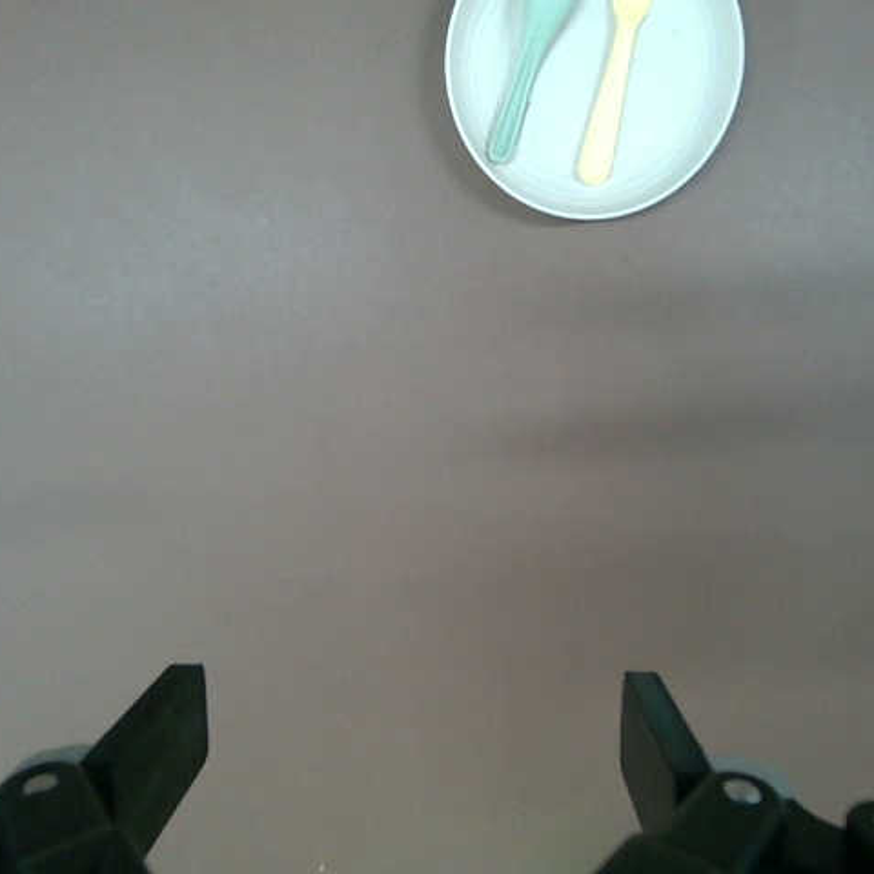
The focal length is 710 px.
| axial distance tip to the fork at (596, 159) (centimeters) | 35.5 |
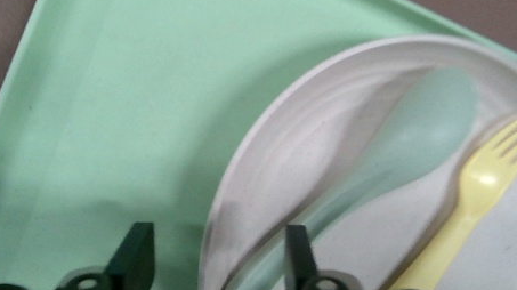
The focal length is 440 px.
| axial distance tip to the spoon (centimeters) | 2.5 |
